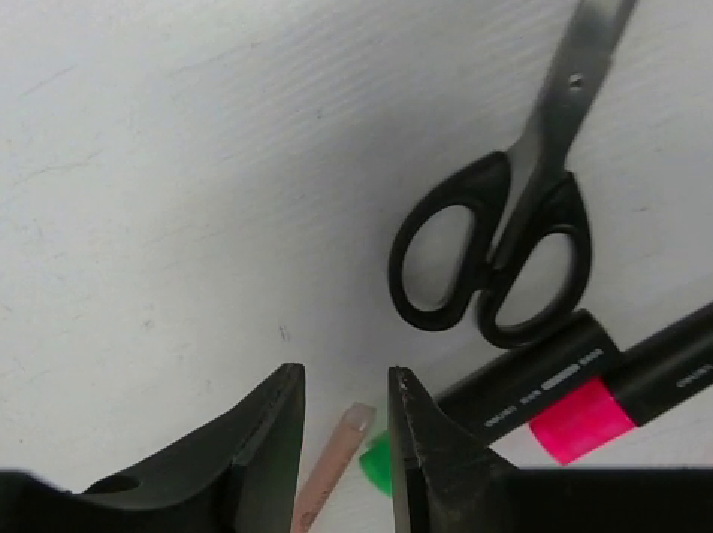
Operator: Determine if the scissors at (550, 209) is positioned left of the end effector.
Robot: nope
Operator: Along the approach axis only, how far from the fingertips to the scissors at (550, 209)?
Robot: ~54 mm
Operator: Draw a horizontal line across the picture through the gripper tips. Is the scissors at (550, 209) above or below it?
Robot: above
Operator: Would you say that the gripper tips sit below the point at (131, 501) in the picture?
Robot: nope
